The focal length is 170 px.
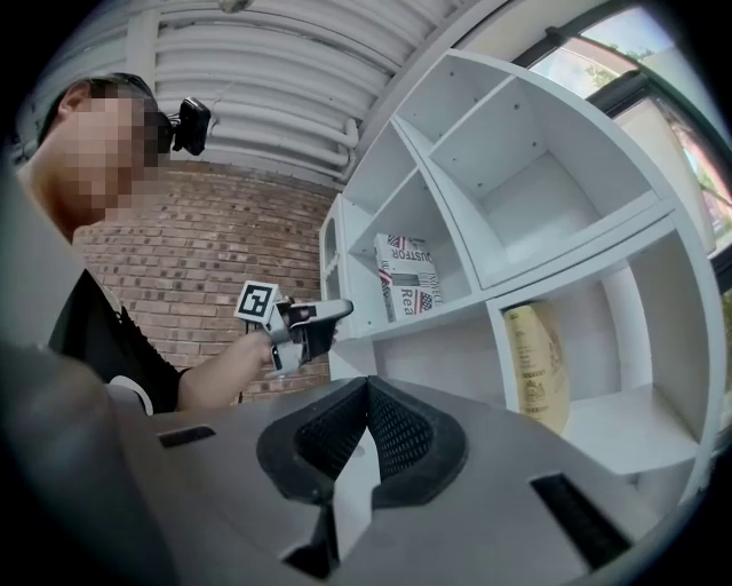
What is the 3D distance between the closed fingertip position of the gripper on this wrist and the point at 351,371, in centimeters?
73.4

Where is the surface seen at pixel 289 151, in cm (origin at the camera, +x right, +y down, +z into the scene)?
(-55.8, -100.2, 97.6)

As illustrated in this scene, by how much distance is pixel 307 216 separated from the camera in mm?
1109

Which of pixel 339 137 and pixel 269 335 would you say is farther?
pixel 339 137

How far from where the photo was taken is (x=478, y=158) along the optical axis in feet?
1.006

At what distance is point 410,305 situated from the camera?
0.420 meters

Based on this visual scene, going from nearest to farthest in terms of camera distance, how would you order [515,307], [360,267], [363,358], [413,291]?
1. [515,307]
2. [413,291]
3. [360,267]
4. [363,358]

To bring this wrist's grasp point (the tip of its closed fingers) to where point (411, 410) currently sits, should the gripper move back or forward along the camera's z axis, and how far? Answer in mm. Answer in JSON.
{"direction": "back", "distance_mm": 41}

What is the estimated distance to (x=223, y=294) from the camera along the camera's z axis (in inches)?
27.39

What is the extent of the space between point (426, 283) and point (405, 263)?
79mm

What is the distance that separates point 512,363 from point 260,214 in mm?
1281

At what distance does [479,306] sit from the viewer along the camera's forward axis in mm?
260

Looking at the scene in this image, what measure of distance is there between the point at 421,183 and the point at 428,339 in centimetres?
53.7

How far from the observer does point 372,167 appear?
0.615 meters

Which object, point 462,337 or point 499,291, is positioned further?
point 462,337

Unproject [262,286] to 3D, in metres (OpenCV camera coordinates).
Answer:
(-0.173, -0.008, 0.257)

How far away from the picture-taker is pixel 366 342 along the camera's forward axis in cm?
85.6

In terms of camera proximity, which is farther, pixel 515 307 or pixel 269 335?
pixel 269 335

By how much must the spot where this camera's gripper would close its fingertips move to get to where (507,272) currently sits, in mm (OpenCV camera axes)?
(194, -78, 89)

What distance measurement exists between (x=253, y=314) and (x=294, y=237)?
896 millimetres

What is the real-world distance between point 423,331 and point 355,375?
38.2 cm

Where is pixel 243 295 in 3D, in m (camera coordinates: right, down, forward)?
(-0.207, 0.007, 0.250)

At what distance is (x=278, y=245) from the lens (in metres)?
0.933

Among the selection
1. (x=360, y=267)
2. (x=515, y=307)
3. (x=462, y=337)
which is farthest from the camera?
(x=360, y=267)

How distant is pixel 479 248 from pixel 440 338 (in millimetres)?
427

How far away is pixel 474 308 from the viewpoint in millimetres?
276

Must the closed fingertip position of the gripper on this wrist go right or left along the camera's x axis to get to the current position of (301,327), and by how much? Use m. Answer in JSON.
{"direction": "left", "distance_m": 0.104}
